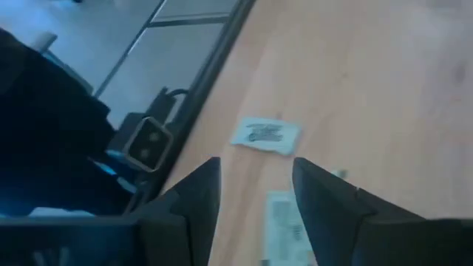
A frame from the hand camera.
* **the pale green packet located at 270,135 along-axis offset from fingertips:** 0.117 m
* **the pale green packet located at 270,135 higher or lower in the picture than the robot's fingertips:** higher
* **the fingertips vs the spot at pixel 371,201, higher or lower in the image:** higher
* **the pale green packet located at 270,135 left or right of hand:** right
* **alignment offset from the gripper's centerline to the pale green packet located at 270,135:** right 0.021 m and down 0.028 m
